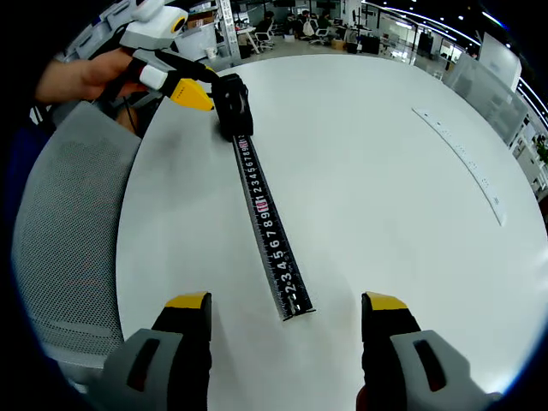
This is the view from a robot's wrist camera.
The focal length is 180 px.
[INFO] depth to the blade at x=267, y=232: 15.7 cm
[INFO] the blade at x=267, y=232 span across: 2.5 cm
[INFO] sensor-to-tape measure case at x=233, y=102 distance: 19.9 cm
